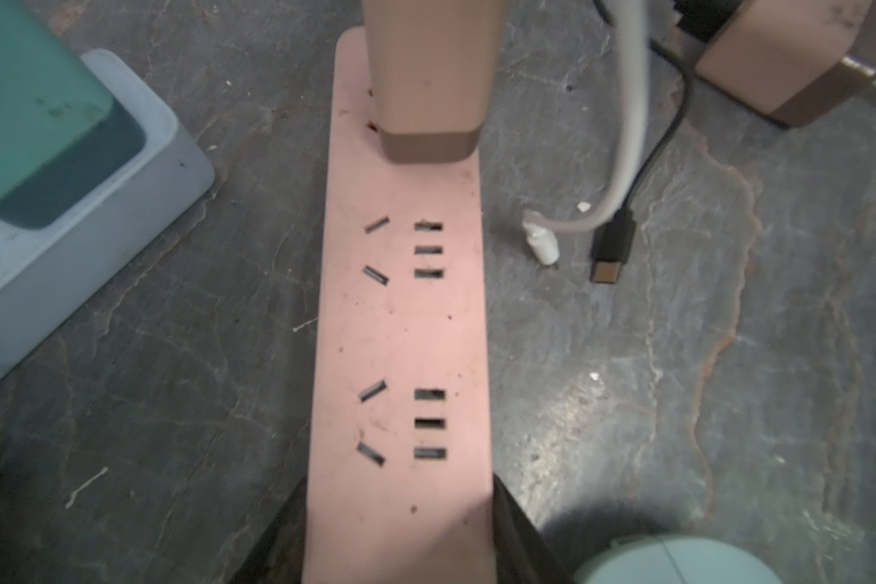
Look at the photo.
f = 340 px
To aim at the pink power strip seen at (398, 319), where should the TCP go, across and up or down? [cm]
0.0 cm to the right and 4.5 cm up, then it's aligned.

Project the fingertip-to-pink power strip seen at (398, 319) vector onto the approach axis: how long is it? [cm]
1.2 cm forward.

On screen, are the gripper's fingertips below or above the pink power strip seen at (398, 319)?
The gripper's fingertips appear below the pink power strip seen at (398, 319) in the photo.

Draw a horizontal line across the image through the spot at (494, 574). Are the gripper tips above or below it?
The gripper tips appear above the spot at (494, 574) in the image.

